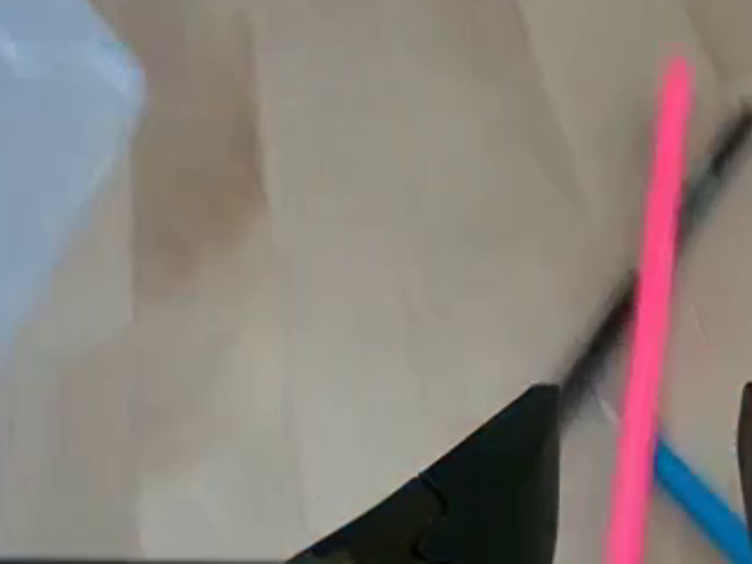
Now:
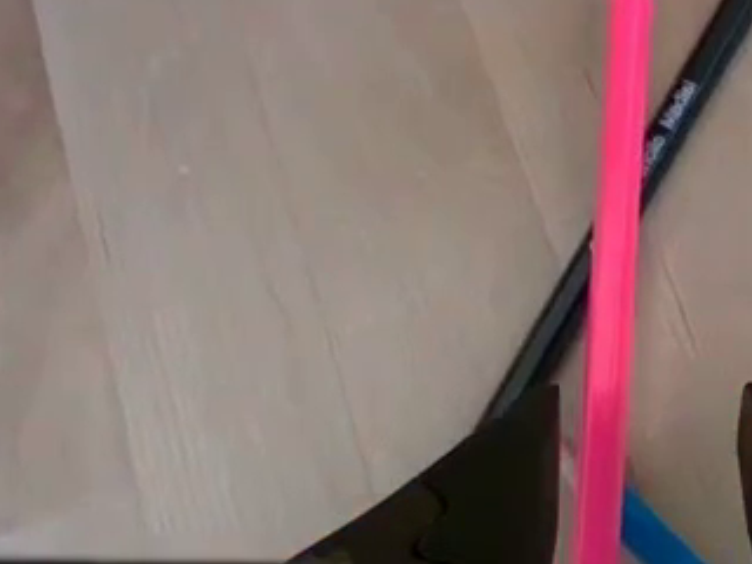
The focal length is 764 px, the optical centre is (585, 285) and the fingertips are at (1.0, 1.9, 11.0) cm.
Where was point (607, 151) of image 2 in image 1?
[649, 215]
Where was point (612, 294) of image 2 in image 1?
[650, 318]
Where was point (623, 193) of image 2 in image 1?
[661, 245]
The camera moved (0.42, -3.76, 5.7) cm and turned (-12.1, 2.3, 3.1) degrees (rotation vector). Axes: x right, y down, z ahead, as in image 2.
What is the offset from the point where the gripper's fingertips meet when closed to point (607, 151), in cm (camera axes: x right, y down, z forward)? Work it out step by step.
In image 1: (649, 215)
Lens distortion: small
With the camera's turn undone = (649, 215) rotated by (12.1, -2.3, -3.1) degrees = (612, 44)
Parallax in y = 44 - 151 = -107 px
Pixels from centre = 44 - 285 = -241 px
Depth = (focal length * move down - pixels from centre * move ahead) / parallax = (764 * (-3.76) - (-241) * 5.7) / (-107) = (-2872.64 - (-1373.7)) / (-107) = -1498.94 / (-107) = 14.0 cm
Right of the camera = (x - centre x) * depth / focal length = (607 - 585) * 14.0 / 764 = 0.4 cm
Down from the camera = (y - centre y) * depth / focal length = (151 - 285) * 14.0 / 764 = -2.5 cm
Offset = (right, down, depth) - fingertips = (0.4, -2.5, 14.0) - (1.0, 1.9, 11.0) = (-0.6, -4.4, 3.0) cm
Is that point where the fingertips would close? no
